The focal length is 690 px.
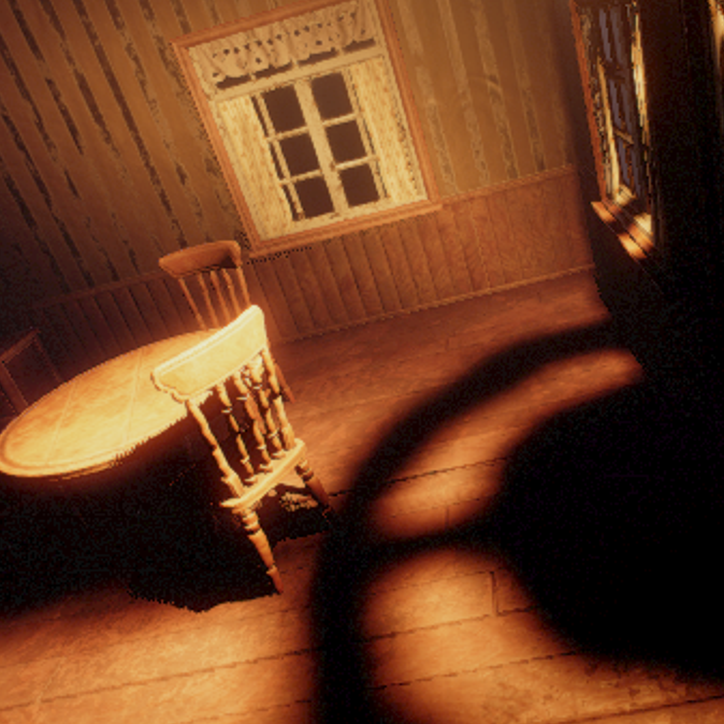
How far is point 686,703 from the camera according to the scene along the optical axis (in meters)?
2.10

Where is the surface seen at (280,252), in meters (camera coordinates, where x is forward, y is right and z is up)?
(5.70, -0.63, 0.90)

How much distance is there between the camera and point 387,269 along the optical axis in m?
5.66

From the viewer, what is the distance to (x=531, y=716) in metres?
2.26

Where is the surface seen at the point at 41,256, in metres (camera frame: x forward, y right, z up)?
(6.01, -2.58, 0.88)

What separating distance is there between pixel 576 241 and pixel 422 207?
128 cm

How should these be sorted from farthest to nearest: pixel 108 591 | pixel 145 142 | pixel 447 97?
pixel 145 142, pixel 447 97, pixel 108 591

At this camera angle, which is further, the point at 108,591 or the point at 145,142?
the point at 145,142

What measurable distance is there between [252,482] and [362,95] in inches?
126

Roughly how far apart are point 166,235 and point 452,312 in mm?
2398

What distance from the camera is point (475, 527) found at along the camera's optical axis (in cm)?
316

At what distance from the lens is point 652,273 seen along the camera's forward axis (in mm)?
2970

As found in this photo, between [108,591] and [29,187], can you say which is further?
[29,187]

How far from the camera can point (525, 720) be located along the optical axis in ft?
7.39

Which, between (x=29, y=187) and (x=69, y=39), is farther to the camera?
(x=29, y=187)

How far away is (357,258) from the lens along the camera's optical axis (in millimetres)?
5649

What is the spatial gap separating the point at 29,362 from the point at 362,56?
3701mm

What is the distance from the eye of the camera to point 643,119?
2.78 metres

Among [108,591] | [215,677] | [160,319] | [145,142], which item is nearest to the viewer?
[215,677]

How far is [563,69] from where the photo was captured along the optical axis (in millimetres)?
4845

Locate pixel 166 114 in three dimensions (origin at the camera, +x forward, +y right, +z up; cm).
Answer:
(536, -144, 187)

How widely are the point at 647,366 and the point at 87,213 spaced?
4467 mm

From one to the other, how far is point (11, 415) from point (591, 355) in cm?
455
